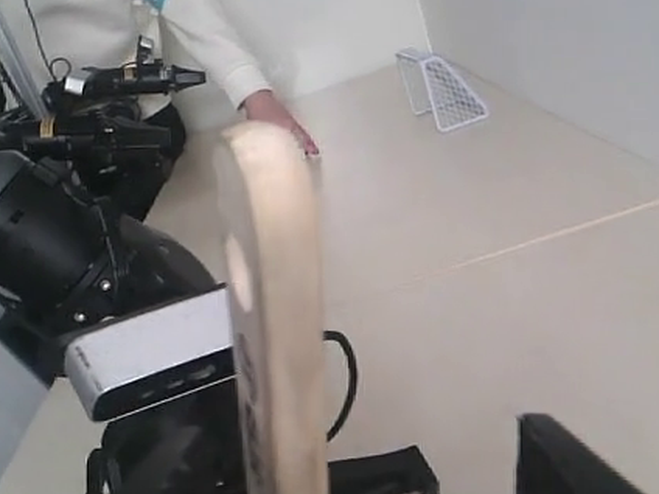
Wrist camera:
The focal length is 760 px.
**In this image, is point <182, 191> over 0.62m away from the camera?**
yes

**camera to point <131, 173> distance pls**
about 1.65m

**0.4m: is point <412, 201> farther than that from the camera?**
yes

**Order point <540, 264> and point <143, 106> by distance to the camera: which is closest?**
point <540, 264>

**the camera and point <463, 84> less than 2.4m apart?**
yes

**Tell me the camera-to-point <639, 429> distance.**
about 0.48m

